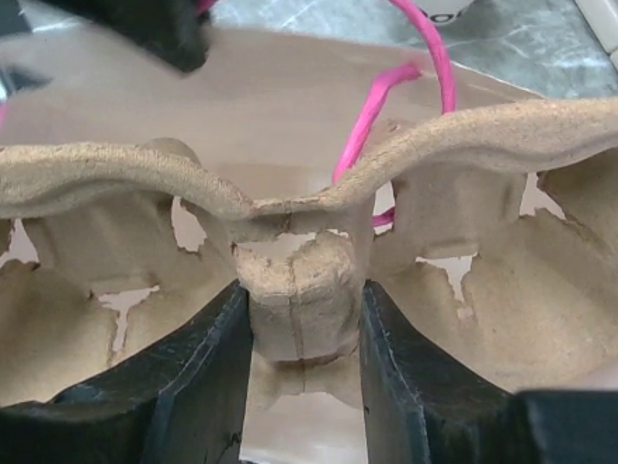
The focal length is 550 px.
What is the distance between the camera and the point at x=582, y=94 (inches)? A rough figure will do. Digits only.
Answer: 18
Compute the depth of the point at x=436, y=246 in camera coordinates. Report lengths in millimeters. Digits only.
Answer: 155
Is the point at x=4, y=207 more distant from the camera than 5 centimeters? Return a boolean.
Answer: True
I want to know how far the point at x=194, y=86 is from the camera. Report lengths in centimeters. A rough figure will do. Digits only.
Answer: 20
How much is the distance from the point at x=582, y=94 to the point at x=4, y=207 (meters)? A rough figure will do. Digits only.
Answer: 0.47
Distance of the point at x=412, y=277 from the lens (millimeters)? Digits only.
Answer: 159
